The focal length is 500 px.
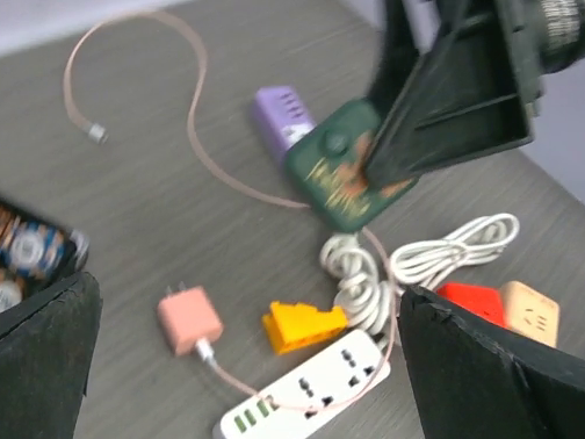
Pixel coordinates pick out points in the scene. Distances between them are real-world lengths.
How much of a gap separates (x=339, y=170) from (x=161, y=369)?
0.249 meters

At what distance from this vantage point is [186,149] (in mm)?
548

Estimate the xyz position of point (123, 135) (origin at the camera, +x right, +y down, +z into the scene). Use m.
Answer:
(-0.182, -0.090, 0.532)

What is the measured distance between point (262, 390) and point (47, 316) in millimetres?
311

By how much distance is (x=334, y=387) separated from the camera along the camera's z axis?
1.363 ft

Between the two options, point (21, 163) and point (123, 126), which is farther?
point (123, 126)

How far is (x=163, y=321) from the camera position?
16.36 inches

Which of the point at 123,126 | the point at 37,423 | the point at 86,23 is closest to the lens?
the point at 37,423

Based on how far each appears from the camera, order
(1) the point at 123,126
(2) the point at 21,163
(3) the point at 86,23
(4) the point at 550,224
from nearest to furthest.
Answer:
(2) the point at 21,163
(1) the point at 123,126
(3) the point at 86,23
(4) the point at 550,224

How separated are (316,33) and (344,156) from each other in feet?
1.806

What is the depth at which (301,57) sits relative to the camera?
0.706m

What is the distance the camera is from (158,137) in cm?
54.6

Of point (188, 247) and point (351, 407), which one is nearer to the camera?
point (351, 407)

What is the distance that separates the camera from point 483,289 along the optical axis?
1.602ft

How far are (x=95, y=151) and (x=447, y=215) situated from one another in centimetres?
41.1

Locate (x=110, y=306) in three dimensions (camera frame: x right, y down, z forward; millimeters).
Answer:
(-158, 75, 424)

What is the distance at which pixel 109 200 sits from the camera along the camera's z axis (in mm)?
482

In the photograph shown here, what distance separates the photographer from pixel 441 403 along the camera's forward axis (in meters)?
0.117

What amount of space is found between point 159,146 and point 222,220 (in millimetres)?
111

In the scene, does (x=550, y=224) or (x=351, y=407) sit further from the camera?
(x=550, y=224)

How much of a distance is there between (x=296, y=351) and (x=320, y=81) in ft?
1.268

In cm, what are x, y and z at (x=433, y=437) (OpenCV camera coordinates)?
(3.4, 5.3, 12.2)

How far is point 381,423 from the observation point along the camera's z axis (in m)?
0.443
